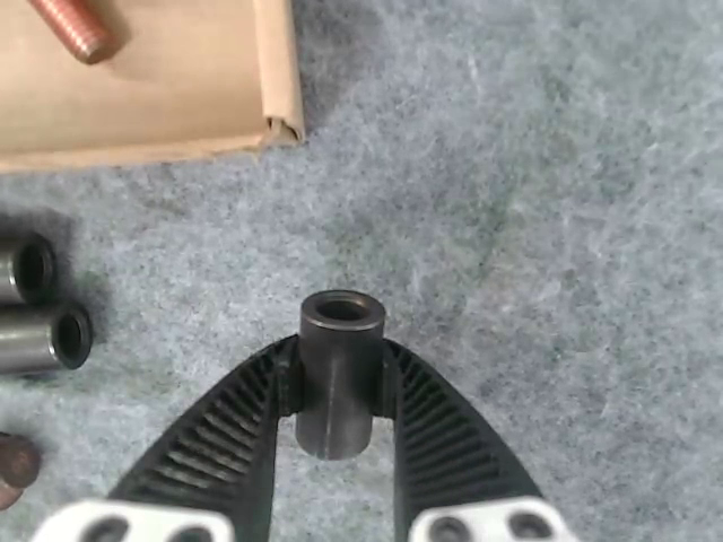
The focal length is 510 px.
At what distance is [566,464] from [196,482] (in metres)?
0.114

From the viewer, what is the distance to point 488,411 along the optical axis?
151 mm

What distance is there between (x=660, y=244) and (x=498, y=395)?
6.1 centimetres

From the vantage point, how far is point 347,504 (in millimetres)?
157

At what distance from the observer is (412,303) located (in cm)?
14.5

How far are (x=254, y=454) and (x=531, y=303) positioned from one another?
8.9cm

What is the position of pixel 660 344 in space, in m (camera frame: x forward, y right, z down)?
(0.145, 0.085, 0.022)

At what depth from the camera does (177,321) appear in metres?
0.150

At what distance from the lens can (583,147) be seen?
0.136 metres

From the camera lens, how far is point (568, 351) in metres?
0.146

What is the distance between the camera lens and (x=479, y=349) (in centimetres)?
14.7

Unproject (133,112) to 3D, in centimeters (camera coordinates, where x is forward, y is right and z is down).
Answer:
(13.9, -6.0, -4.2)

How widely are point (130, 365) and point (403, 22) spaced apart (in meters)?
0.123

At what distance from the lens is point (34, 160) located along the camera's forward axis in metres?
0.139
